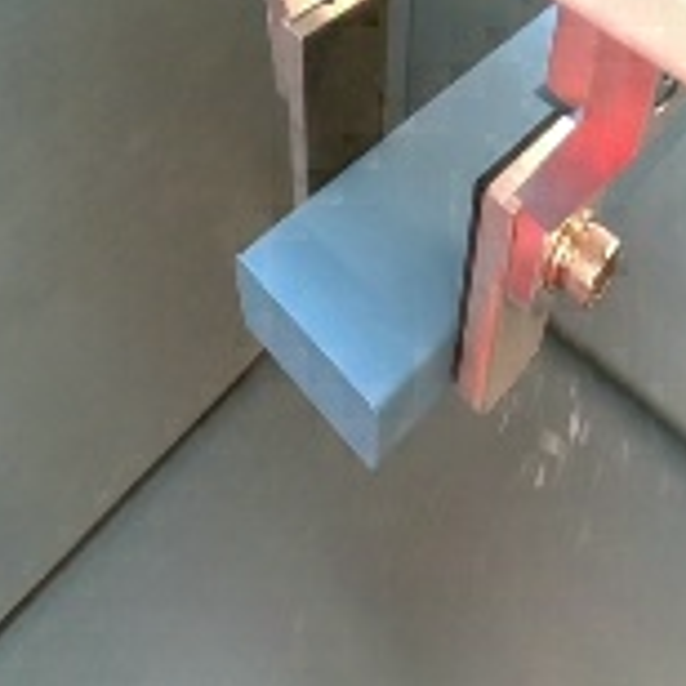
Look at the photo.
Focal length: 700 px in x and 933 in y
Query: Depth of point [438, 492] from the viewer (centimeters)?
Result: 32.5 centimeters.
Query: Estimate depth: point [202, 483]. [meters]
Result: 0.327 meters.
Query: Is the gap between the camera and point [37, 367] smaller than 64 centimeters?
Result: Yes.
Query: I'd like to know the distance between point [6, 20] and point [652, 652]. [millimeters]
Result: 331 millimeters.
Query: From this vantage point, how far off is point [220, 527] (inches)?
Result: 12.5 inches.
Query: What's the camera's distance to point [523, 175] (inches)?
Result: 4.6 inches.
